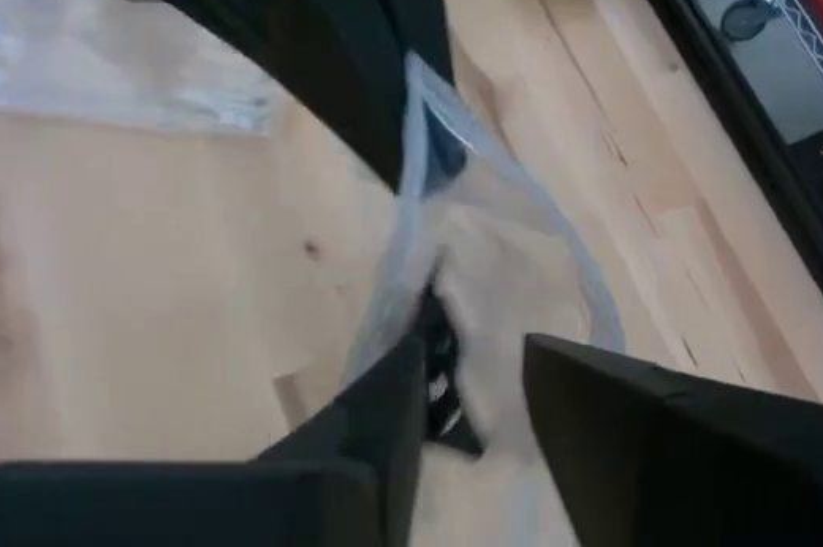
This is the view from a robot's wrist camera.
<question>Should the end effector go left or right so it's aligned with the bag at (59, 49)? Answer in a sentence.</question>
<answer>Compared with the jaws, the bag at (59, 49) is off to the left.</answer>
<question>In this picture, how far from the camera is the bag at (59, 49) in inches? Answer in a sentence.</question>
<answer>From the lens, the bag at (59, 49) is about 11 inches away.</answer>
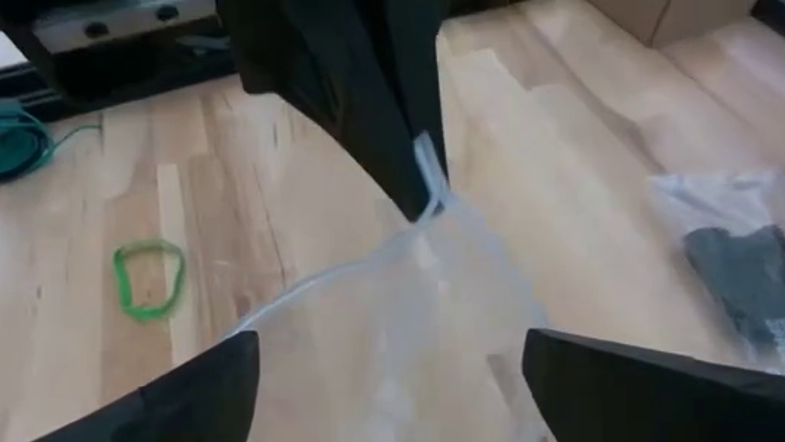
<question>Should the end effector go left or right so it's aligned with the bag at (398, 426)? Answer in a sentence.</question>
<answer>Compared with the jaws, the bag at (398, 426) is off to the right.</answer>
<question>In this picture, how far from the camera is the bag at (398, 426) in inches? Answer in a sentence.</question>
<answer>From the lens, the bag at (398, 426) is about 10 inches away.</answer>
